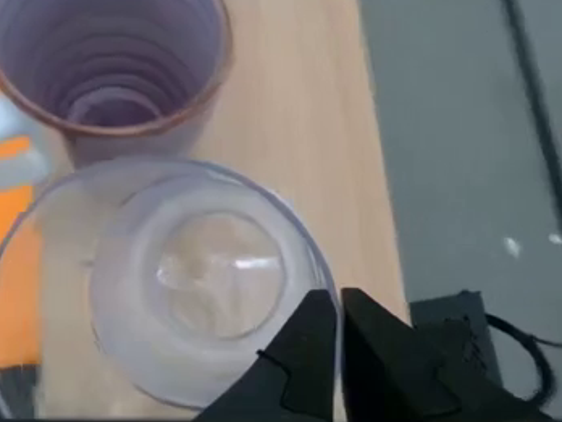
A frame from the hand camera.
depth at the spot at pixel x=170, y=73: 246 mm
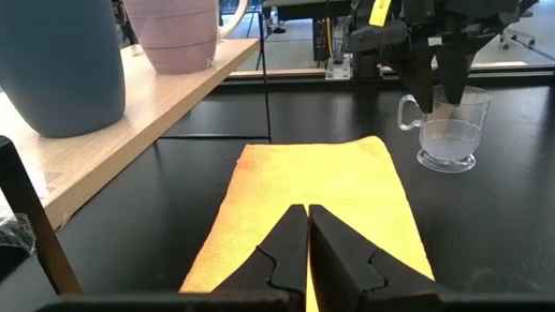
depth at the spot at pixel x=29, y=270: 309 mm
